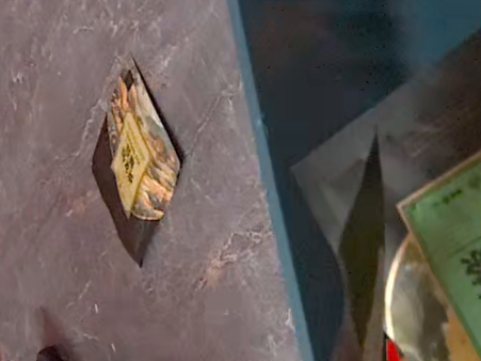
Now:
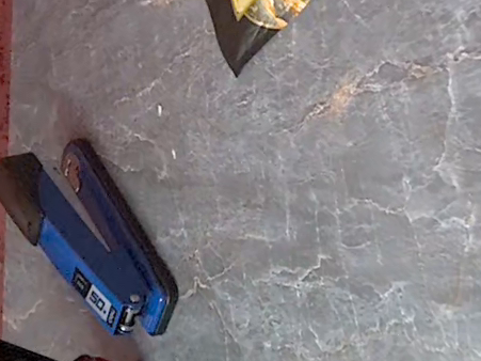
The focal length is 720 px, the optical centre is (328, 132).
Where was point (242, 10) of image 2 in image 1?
[129, 208]
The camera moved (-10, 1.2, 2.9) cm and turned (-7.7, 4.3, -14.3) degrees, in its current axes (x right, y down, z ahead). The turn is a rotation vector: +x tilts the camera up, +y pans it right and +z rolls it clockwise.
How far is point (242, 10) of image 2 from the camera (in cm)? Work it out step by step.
In image 1: (129, 208)
Lens distortion: small, but non-square pixels can throw off triangulation
Depth by eye ≈ 37.6 cm
